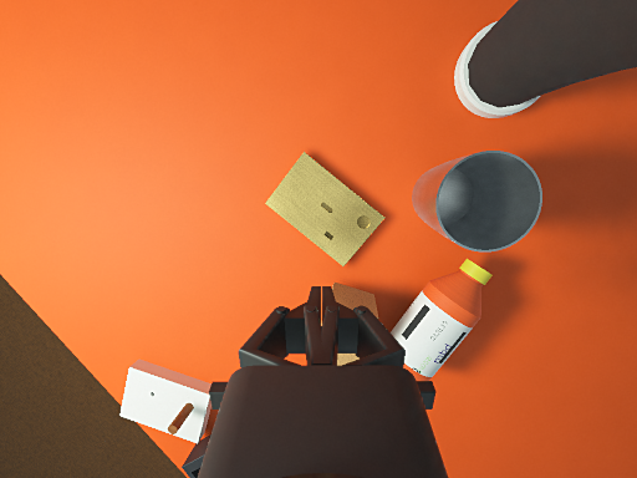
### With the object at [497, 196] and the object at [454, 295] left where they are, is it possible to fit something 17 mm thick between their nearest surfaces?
yes

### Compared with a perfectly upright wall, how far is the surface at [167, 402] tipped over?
approximately 90°

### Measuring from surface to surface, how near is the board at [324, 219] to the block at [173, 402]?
approximately 245 mm

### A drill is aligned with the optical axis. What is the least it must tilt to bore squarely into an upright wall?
approximately 78°

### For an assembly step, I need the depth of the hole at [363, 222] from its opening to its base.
approximately 7 mm

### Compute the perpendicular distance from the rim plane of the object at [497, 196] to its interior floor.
approximately 122 mm

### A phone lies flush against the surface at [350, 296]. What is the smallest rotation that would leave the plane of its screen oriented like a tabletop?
approximately 90°

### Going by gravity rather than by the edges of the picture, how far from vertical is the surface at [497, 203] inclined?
approximately 2°

